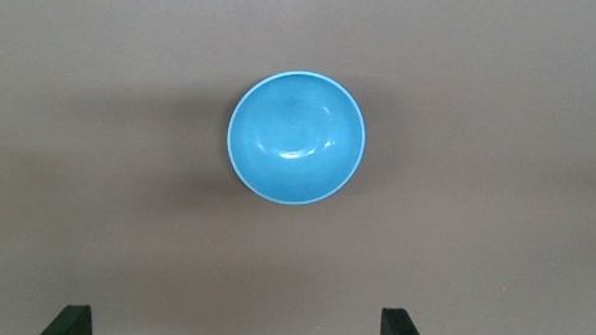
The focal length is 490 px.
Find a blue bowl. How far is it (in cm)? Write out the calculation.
Pixel: (295, 135)
Endpoints: (227, 137), (364, 137)
Size in the image = 364 - 227 = 137 px
True size ≈ 13.7 cm
Distance from the camera = focal length × true size / size in the image = 490 × 13.7 / 137 = 49.0 cm
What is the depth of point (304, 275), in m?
0.57
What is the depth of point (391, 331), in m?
0.13
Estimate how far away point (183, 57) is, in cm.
49.7
